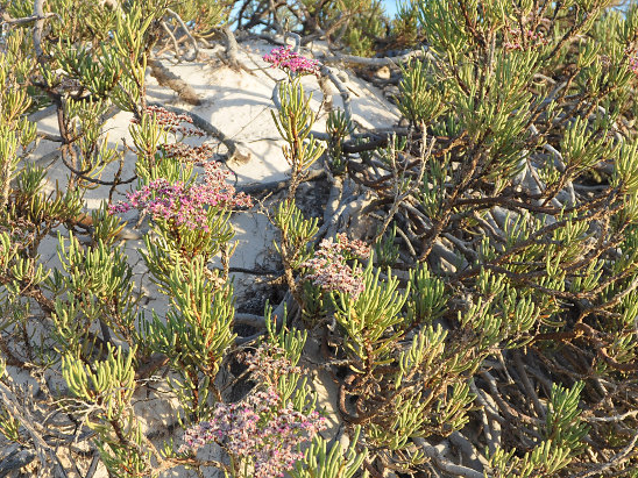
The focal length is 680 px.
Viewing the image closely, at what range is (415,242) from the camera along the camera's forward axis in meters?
5.20

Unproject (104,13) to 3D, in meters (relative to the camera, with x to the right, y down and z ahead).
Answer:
(-1.68, -1.76, 5.36)

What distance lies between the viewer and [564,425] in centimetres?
356

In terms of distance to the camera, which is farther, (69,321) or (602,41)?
(602,41)

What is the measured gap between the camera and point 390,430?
3331 millimetres

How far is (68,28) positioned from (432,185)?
3289 mm

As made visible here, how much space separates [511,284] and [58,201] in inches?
109

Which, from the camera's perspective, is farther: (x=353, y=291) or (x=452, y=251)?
(x=452, y=251)

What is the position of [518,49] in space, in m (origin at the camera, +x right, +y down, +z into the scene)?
(1.31, -1.24, 4.64)

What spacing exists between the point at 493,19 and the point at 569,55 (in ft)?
13.2

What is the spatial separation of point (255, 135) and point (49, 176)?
1937 mm

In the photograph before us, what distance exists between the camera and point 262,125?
673 centimetres

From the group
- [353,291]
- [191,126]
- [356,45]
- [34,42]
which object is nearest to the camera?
[353,291]

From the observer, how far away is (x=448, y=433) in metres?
3.75

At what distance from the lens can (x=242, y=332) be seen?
15.0 ft

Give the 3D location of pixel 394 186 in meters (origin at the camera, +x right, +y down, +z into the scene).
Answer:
(0.47, -0.32, 4.32)

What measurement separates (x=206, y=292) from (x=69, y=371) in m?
0.68

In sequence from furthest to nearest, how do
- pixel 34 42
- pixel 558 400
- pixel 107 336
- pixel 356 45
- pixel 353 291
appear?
1. pixel 356 45
2. pixel 34 42
3. pixel 107 336
4. pixel 558 400
5. pixel 353 291

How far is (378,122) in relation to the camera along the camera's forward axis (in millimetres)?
7356

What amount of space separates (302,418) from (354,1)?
687 centimetres

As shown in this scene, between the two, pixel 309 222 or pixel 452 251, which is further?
pixel 452 251

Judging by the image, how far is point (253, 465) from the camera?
2.98 metres

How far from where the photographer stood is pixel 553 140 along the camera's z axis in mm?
6366
